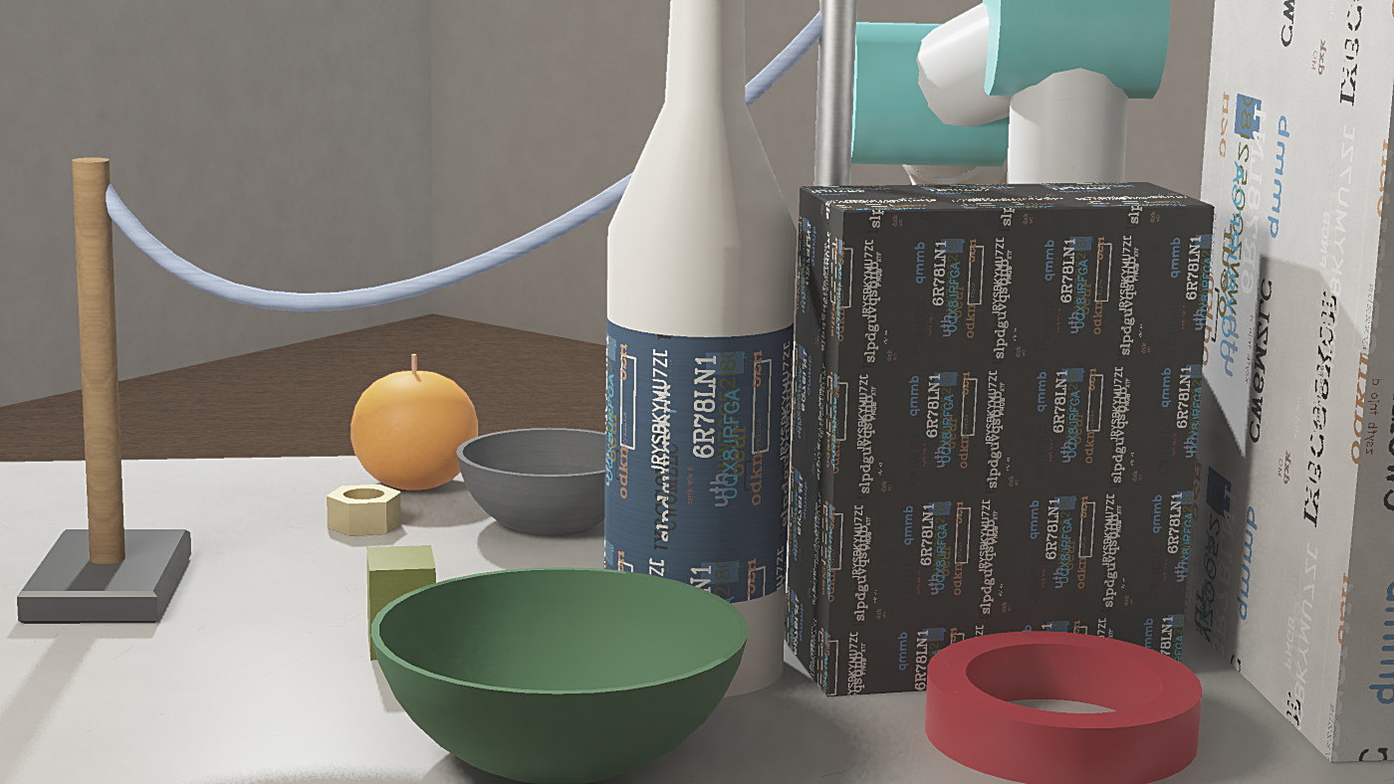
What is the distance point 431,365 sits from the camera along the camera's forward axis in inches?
197.11

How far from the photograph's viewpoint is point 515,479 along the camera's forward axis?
43.04 inches

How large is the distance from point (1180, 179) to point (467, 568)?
11.284 feet

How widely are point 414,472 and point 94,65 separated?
368.3 cm

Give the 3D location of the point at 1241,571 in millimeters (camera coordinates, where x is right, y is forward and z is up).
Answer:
(230, 951, -76)

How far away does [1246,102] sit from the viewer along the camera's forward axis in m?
0.940

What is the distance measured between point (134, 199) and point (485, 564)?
12.695 feet

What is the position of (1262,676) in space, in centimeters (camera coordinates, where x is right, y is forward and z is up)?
(23.3, 92.9, -11.7)

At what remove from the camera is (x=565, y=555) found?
43.10 inches

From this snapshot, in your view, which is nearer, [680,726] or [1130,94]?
[680,726]

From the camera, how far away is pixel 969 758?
2.786 ft

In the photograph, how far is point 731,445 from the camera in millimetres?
891

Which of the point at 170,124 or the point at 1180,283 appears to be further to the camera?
the point at 170,124

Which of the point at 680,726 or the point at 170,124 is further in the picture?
the point at 170,124

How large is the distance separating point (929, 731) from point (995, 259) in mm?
187

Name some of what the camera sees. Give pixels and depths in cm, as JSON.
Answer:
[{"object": "nut", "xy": [363, 509], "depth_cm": 111.6}, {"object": "bowl", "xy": [538, 493], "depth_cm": 109.4}]

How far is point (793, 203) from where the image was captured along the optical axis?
4.861 m

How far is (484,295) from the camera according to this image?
545.0 centimetres
